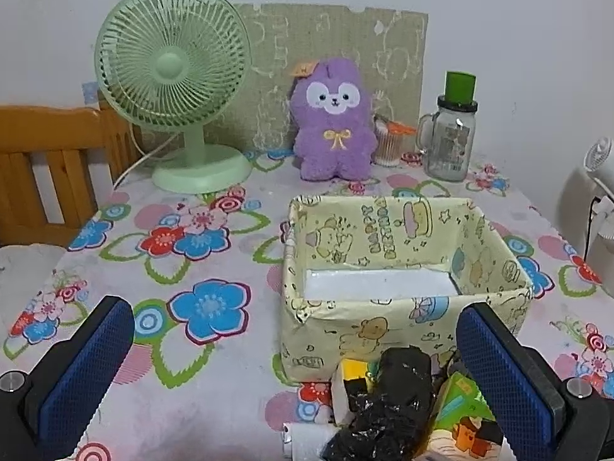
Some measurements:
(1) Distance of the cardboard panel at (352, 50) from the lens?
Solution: 68.4cm.
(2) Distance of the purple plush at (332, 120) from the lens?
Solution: 62.0cm.
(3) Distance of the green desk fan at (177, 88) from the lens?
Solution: 48.3cm.
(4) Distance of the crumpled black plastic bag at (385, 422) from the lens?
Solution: 20.2cm.
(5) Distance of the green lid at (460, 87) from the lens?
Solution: 57.9cm.
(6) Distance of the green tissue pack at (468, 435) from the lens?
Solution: 19.2cm.
